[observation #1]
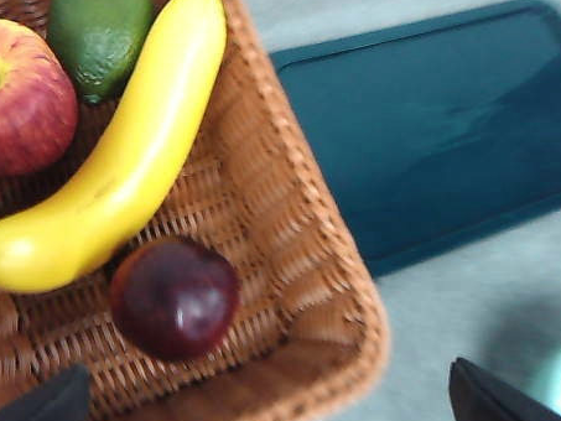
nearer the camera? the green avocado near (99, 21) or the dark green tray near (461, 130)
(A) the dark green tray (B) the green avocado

B

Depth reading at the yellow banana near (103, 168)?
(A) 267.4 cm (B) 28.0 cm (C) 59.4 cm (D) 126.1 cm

B

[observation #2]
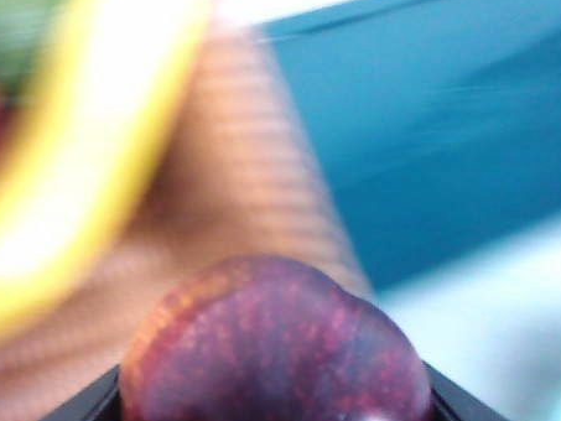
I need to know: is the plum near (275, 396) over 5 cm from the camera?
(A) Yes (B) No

A

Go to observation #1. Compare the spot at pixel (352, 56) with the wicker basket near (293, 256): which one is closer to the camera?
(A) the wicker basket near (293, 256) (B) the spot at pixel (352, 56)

A

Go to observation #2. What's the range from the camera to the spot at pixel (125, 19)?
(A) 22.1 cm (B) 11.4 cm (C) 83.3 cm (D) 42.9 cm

A

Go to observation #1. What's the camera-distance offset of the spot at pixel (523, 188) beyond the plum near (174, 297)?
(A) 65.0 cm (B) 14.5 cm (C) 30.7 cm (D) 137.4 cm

B

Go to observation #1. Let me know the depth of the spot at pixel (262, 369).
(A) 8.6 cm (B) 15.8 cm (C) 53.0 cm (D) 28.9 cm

D

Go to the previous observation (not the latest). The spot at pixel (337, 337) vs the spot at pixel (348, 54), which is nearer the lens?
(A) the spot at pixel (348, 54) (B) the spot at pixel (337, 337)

B

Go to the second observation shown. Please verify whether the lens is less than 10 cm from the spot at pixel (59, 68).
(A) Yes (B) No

B

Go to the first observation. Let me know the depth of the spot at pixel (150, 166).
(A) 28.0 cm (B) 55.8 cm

A

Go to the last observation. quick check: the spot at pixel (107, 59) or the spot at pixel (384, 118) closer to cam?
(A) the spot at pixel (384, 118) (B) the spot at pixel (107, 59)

B

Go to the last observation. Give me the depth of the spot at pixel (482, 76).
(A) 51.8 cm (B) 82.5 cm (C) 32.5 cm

C

